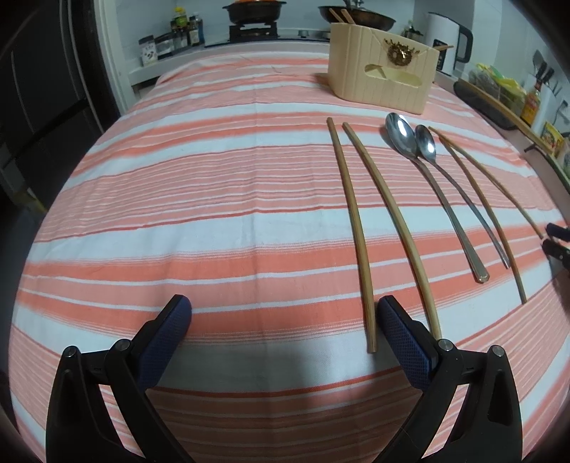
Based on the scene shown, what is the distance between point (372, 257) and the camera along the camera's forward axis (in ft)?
0.414

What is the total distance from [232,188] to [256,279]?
0.251 ft

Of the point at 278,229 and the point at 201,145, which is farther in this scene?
the point at 201,145

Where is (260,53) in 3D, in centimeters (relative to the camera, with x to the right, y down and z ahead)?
(-6.1, -49.7, 44.5)

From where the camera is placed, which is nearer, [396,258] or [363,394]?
[363,394]

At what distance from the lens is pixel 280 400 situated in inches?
3.21

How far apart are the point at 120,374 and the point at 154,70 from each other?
30.31 inches

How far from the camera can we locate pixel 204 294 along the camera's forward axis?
113 mm

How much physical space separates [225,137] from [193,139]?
3.6 centimetres

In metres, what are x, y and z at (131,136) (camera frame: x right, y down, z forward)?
(-0.207, -0.136, 0.227)

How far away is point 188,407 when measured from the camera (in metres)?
0.076

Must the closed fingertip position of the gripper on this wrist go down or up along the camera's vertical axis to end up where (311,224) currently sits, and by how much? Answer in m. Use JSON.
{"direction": "up", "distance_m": 0.042}

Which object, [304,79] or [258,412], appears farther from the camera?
[304,79]

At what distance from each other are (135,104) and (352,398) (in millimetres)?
575

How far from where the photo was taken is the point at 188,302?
0.105 metres

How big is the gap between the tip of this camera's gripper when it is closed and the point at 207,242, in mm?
56

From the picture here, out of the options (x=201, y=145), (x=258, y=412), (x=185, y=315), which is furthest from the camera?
(x=201, y=145)

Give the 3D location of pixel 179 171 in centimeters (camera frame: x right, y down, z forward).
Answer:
(-9.3, -5.7, 17.6)

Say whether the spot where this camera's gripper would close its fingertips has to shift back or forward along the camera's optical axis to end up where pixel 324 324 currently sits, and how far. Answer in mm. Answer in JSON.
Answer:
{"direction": "back", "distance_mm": 26}

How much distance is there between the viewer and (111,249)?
12.9 centimetres

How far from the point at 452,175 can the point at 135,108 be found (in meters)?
0.537

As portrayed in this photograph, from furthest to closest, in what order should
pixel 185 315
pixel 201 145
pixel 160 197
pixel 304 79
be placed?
pixel 304 79, pixel 201 145, pixel 160 197, pixel 185 315

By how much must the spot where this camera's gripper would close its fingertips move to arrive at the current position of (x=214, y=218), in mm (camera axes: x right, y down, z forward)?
(-46, -46, 13)

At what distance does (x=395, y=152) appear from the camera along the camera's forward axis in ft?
0.640

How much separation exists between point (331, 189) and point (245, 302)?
102 mm

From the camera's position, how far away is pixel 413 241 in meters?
0.129

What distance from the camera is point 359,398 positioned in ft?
0.262
